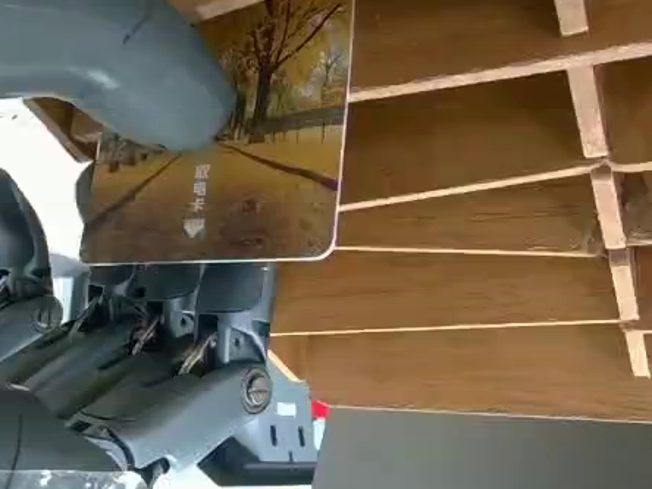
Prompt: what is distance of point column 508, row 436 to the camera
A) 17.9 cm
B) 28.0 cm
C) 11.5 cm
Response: B)

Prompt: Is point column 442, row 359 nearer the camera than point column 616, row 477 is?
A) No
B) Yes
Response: B)

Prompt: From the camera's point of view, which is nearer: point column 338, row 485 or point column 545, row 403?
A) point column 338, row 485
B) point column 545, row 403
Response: B)

